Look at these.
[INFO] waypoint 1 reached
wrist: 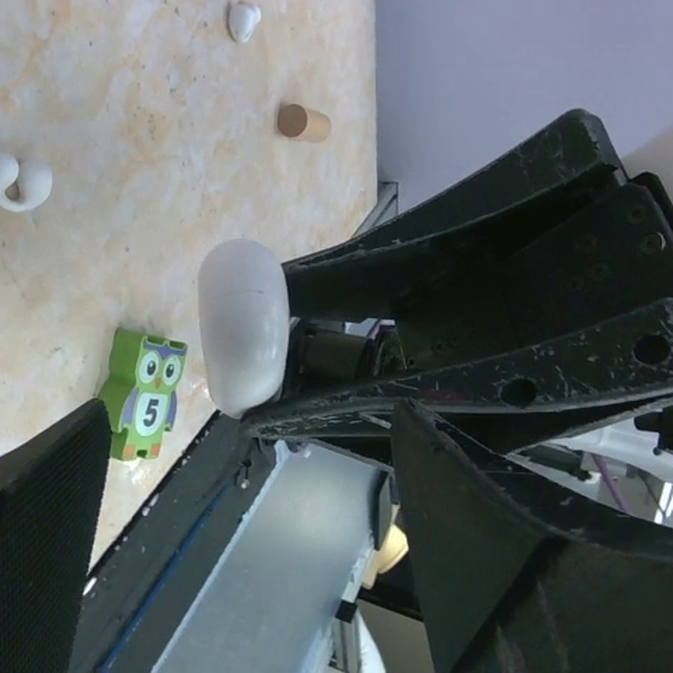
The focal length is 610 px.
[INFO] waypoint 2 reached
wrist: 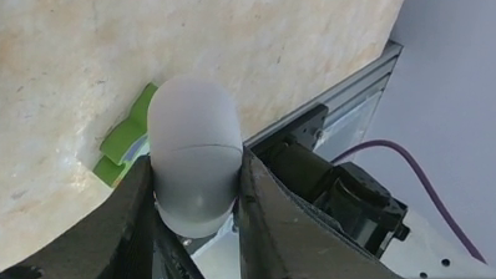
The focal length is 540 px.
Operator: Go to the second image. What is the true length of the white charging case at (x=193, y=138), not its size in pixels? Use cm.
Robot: About 4.4 centimeters.
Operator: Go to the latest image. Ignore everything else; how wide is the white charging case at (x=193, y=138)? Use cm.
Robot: I'd say 2.3 centimeters.
